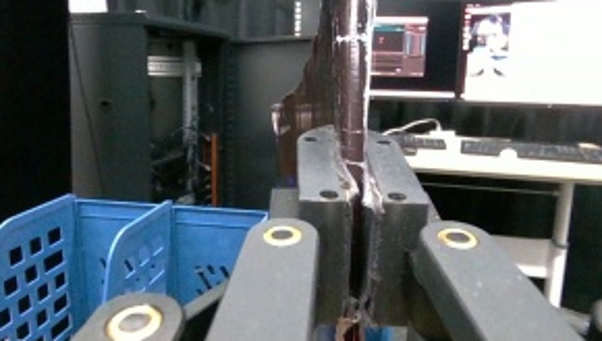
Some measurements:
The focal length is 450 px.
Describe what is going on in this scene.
A dark gripper holds a shiny, dark brown item upright between its jaws. A plastic basket with openings in its side sits to the left, in front of a dark cabinet. In the background on the right, there is a white desk with keyboards and lit screens.

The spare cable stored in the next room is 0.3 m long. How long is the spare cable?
0.3 m

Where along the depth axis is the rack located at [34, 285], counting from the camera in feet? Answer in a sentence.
The depth is 1ft.

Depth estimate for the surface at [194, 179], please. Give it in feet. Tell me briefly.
Somewhere near 7ft.

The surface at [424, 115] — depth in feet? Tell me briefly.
Somewhere near 6ft.

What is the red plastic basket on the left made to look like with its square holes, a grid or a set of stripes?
A grid, but the basket is blue.

